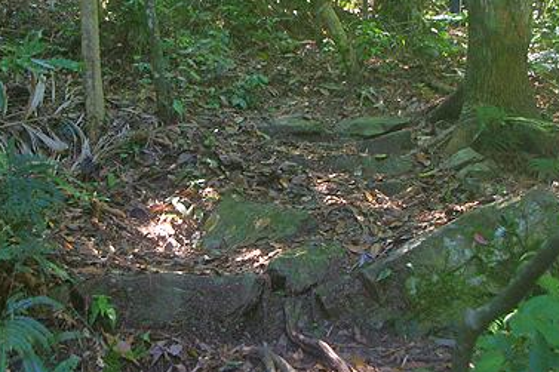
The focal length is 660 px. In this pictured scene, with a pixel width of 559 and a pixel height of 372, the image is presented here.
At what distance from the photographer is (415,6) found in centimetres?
819

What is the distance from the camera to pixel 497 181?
497 centimetres

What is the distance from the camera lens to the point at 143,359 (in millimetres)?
3140

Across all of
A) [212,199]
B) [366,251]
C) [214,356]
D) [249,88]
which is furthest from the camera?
[249,88]

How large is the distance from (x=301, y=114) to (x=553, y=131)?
213cm

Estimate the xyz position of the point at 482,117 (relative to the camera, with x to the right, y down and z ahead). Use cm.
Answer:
(148, -51, 512)

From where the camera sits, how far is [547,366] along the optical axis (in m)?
1.67

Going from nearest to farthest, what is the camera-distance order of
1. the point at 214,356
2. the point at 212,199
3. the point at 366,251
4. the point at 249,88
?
the point at 214,356 → the point at 366,251 → the point at 212,199 → the point at 249,88

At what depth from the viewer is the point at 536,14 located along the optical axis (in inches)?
309

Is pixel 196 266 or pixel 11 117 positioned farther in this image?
pixel 11 117

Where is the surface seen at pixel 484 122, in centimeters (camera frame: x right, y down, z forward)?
(149, -48, 513)

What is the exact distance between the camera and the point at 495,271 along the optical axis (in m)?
3.71

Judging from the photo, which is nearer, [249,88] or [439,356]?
[439,356]

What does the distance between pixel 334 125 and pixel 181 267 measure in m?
2.73

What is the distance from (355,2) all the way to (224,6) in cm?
192

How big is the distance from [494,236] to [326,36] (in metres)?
4.56

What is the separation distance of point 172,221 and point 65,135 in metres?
1.14

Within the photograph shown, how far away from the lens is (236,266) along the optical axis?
149 inches

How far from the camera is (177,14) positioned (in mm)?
7093

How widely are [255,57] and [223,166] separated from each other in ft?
8.45

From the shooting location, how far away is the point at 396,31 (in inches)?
317

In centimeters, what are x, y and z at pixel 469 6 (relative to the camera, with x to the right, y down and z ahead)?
(149, -143, 547)

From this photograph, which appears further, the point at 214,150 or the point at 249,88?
the point at 249,88
